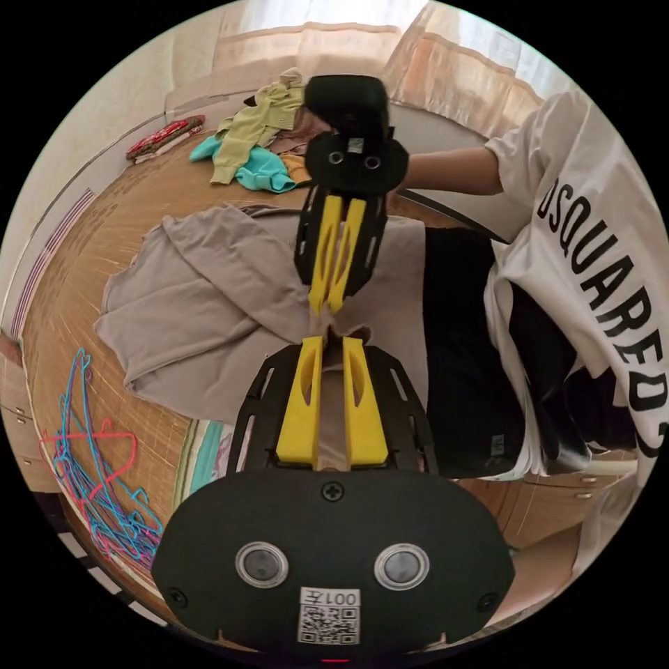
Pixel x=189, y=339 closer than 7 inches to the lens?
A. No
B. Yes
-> A
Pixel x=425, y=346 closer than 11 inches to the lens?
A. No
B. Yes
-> B
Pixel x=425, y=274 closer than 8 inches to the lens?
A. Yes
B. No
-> B
